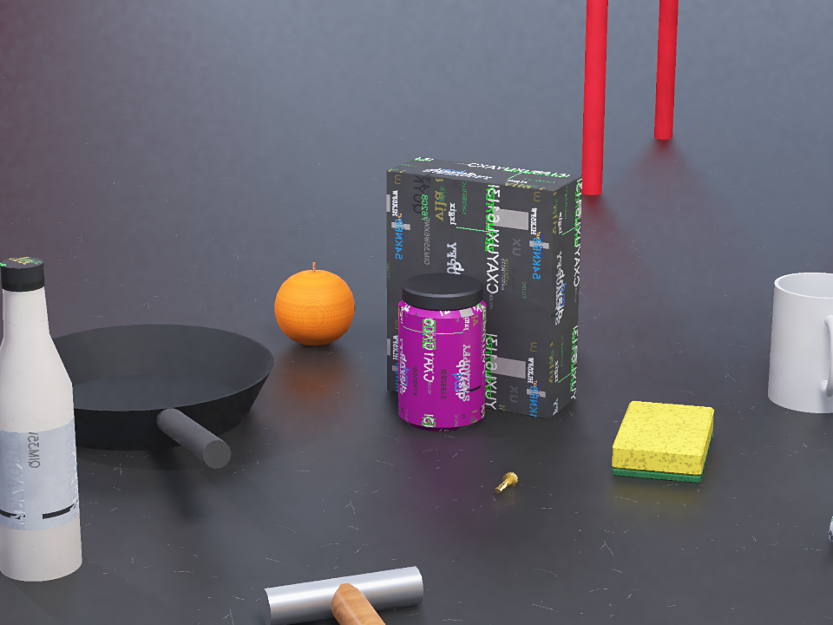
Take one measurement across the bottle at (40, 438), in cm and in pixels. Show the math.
Real size ≈ 23.5 cm
Edge pixels: (40, 259), (40, 580)
Size in the image = 580 - 259 = 321 px
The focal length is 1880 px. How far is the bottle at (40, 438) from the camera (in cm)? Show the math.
Distance = focal length * real size / size in the image = 1880 * 23.5 / 321 = 137.6 cm
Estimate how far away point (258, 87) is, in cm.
323.0
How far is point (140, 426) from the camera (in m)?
1.584
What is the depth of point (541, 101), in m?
3.114
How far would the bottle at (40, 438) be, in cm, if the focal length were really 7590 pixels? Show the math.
Distance = focal length * real size / size in the image = 7590 * 23.5 / 321 = 555.7 cm
